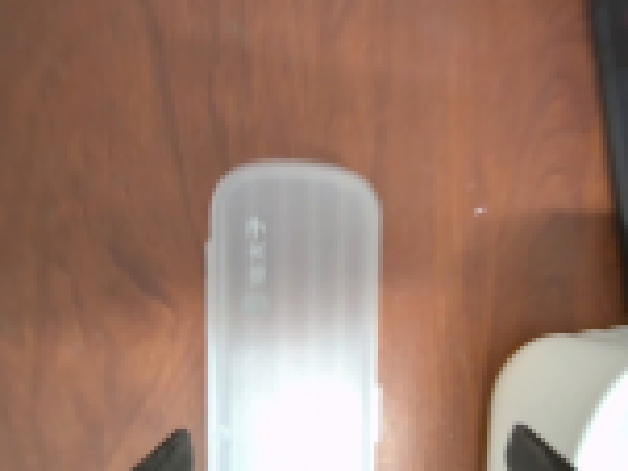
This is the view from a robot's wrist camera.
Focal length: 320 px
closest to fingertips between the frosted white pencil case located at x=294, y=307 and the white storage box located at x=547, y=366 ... frosted white pencil case
